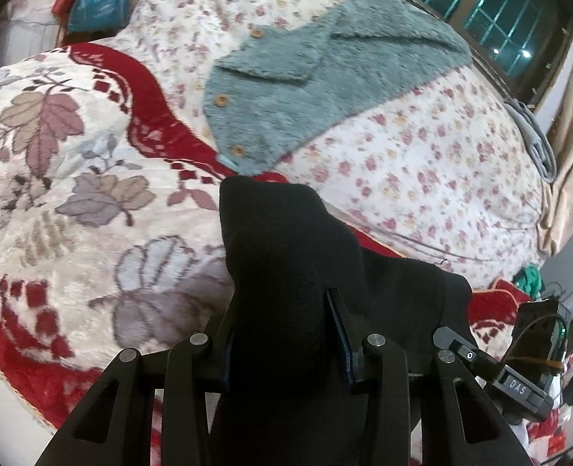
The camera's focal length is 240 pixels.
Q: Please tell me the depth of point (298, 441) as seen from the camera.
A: Approximately 6.9 centimetres.
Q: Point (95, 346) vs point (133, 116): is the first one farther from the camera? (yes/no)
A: No.
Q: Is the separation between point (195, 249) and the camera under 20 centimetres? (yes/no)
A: No.
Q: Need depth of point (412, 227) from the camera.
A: Approximately 49.4 centimetres.
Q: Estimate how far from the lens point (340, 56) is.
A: Approximately 40.4 centimetres.
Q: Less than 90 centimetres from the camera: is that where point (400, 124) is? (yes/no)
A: Yes.
